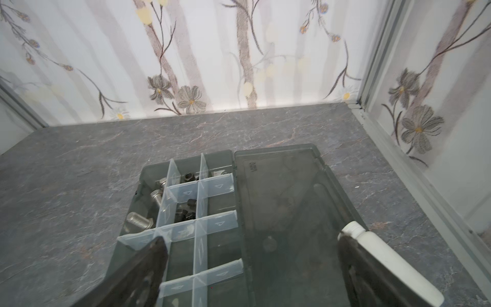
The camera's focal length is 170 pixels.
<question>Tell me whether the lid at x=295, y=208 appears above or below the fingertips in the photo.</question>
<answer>Above</answer>
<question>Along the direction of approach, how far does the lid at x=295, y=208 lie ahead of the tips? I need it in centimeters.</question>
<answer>18.8 cm</answer>
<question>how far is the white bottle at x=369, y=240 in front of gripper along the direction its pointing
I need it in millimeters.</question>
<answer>98 mm</answer>
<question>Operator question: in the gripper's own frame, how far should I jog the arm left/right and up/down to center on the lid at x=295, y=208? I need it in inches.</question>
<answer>Right: 3.4 in and down: 6.1 in</answer>
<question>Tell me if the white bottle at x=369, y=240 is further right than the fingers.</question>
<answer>Yes</answer>
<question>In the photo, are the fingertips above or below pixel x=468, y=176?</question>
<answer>Below</answer>
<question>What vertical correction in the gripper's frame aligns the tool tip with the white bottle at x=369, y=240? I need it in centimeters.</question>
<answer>Down: 12.2 cm</answer>
